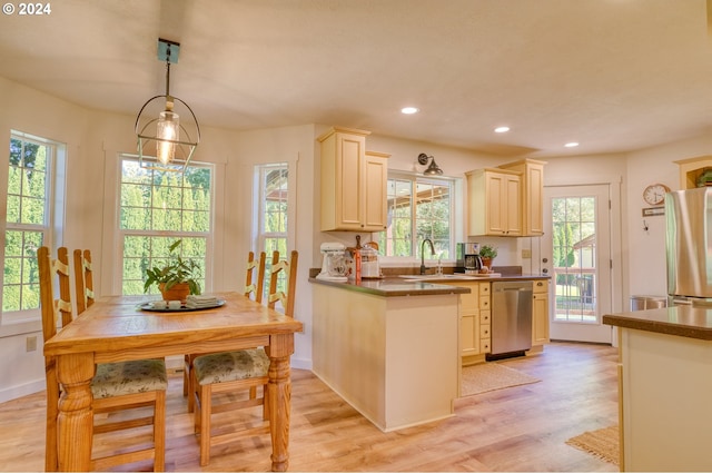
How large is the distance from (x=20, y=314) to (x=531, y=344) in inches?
195

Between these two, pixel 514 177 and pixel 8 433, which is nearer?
pixel 8 433

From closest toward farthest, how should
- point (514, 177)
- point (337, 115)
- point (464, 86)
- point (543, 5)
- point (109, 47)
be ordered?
point (543, 5), point (109, 47), point (464, 86), point (337, 115), point (514, 177)

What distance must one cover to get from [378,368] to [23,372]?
2.92 metres

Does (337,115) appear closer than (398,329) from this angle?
No

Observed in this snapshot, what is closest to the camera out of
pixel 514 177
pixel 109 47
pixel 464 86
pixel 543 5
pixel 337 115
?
pixel 543 5

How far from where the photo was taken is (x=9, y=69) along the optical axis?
2.74m

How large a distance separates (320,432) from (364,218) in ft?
6.56

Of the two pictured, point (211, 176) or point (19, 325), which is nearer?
point (19, 325)

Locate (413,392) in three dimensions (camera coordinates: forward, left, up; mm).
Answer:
(2463, -384, -1043)

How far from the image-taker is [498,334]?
3.98 meters

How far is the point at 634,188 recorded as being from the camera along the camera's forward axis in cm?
469

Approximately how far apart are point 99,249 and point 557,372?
457cm

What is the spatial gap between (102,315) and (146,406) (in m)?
0.99

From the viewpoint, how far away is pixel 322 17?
6.91 ft

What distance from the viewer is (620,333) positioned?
4.55 ft

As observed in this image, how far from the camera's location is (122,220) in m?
3.62

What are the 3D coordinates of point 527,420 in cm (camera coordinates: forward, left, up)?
(254, -119, -127)

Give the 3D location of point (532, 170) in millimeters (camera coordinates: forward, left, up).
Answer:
(4656, -2232, 831)

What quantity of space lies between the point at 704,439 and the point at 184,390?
309 cm

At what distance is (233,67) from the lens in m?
2.69

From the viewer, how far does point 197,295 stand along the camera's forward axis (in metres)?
2.46

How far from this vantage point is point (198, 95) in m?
3.17
